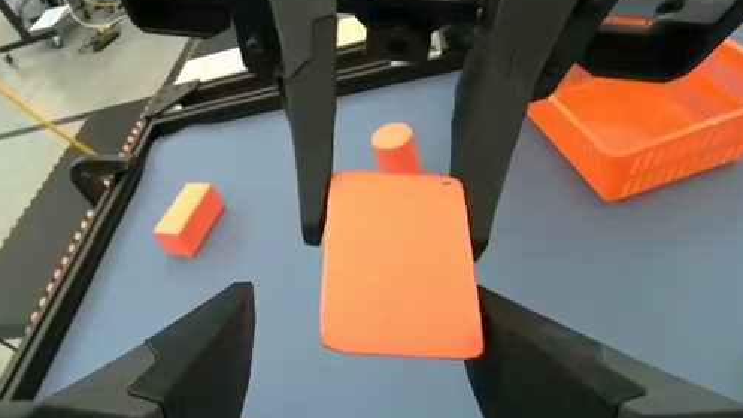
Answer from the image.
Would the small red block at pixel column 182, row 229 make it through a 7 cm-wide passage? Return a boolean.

True

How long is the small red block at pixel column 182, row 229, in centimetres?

~6.8 cm.

